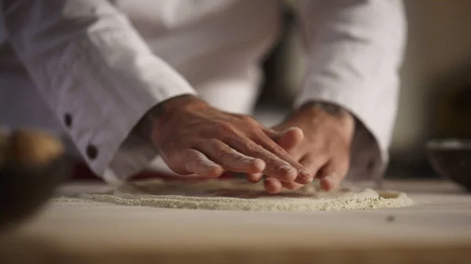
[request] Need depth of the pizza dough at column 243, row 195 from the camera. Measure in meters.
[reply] 0.99
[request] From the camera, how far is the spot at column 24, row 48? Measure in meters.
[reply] 1.30
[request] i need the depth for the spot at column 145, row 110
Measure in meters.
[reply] 1.16
